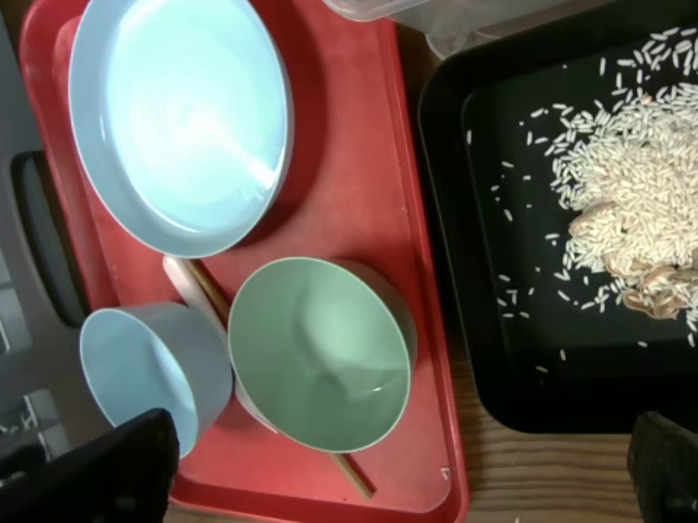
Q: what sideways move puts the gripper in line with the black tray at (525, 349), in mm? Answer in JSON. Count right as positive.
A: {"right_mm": 69}
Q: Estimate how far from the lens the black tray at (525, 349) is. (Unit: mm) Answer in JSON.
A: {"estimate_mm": 269}
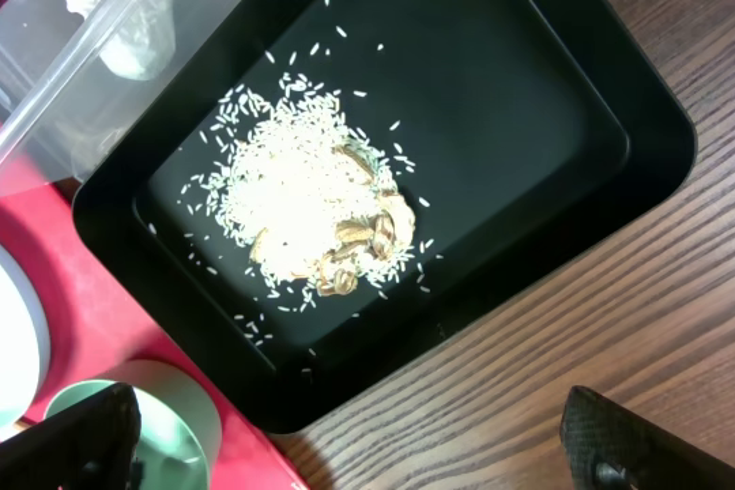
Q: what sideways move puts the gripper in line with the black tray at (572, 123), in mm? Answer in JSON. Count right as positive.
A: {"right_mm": 112}
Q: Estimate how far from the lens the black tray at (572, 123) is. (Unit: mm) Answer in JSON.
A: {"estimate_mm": 222}
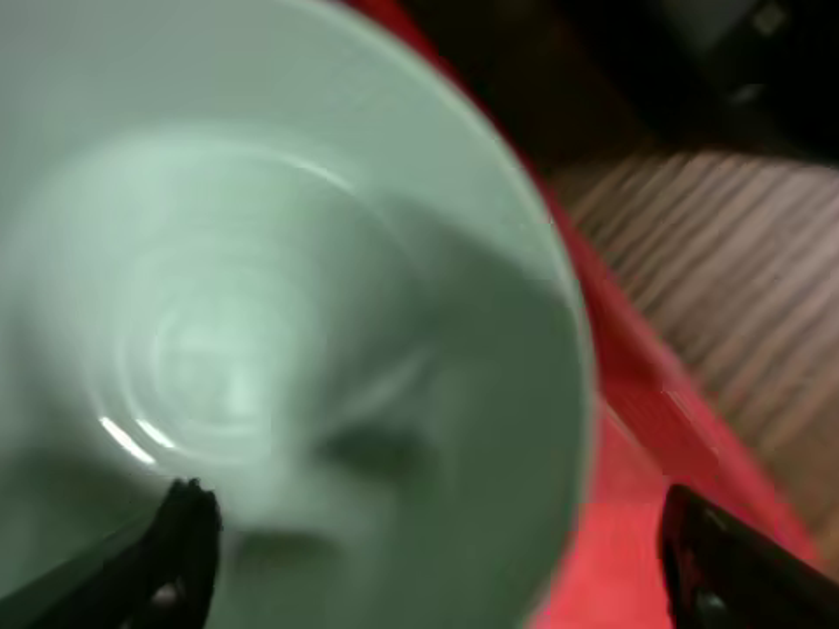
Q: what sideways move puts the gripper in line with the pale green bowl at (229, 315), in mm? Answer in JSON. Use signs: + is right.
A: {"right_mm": -43}
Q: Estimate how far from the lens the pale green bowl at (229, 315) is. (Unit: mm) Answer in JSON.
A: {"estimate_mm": 119}
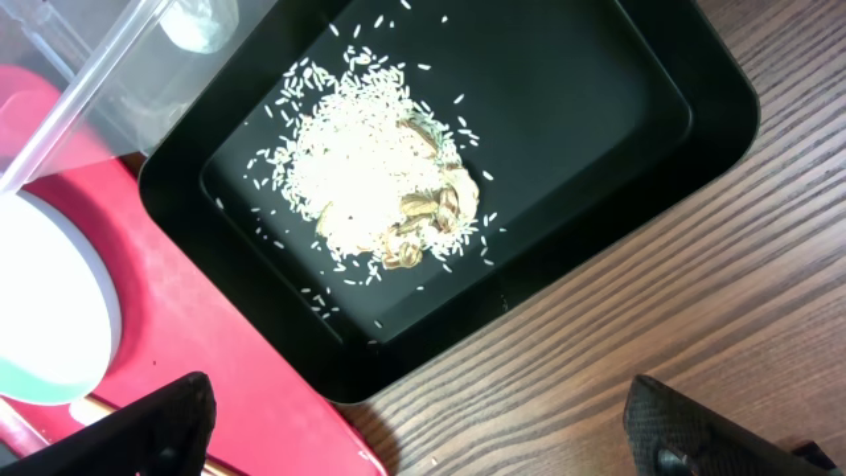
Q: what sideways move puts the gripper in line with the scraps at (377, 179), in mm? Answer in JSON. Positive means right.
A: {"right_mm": -25}
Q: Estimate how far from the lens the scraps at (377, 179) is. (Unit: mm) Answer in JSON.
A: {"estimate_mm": 247}
